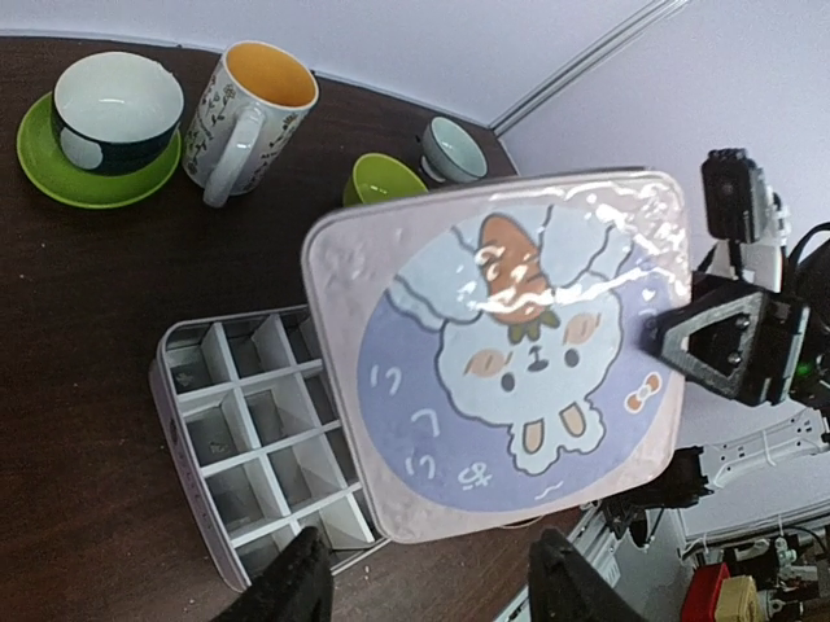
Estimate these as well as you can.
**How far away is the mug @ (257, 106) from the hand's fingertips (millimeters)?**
Distance is 308 millimetres.

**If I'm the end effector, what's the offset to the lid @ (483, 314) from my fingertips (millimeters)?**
The lid @ (483, 314) is 20 millimetres to the right, 19 millimetres up and 96 millimetres forward.

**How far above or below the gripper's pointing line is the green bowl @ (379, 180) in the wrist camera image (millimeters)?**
Target offset 38 millimetres up.

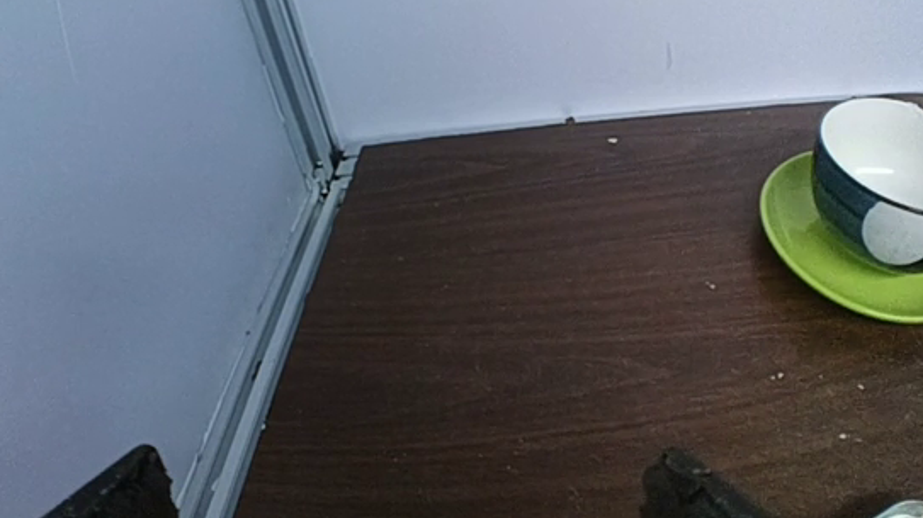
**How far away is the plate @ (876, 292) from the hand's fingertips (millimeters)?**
Distance is 279 millimetres.

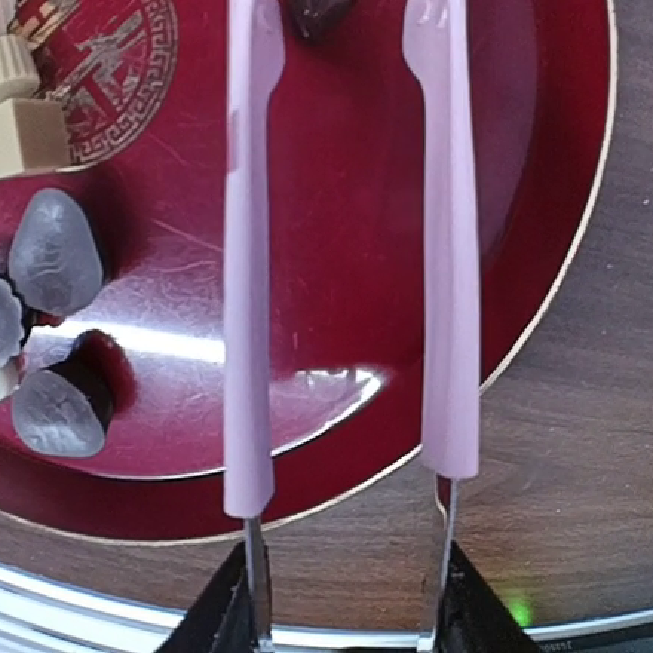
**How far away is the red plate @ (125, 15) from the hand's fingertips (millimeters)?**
Distance is 151 millimetres.

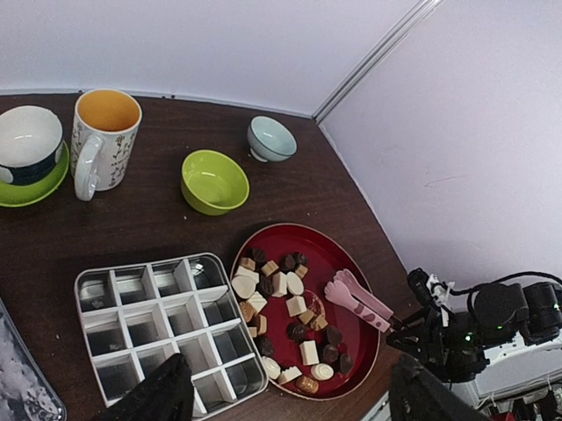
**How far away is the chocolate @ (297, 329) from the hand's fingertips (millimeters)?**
Distance is 344 millimetres.

